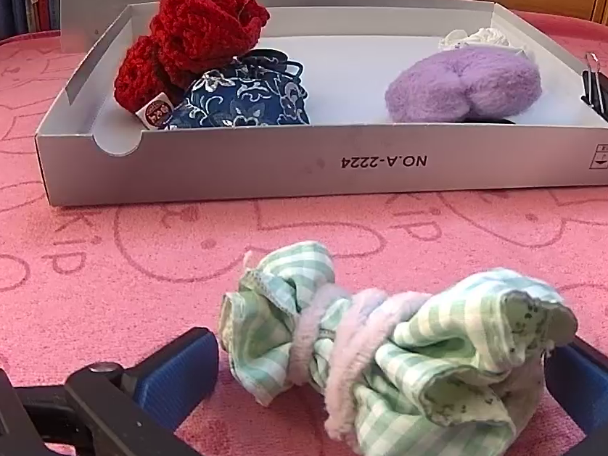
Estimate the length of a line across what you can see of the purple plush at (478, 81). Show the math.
True size ≈ 7.8 cm
Edge pixels: (387, 88), (539, 78)
Apparent size = √((539 − 387)² + (88 − 78)²) = 152 px
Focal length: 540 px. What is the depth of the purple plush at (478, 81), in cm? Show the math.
Distance from the camera = focal length × true size / apparent size = 540 × 7.8 / 152 = 27.7 cm
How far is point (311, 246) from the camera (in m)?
0.143
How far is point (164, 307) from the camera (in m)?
0.172
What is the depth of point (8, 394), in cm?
7.6
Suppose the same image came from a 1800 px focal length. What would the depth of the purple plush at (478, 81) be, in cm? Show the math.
Distance from the camera = focal length × true size / apparent size = 1800 × 7.8 / 152 = 92.4 cm
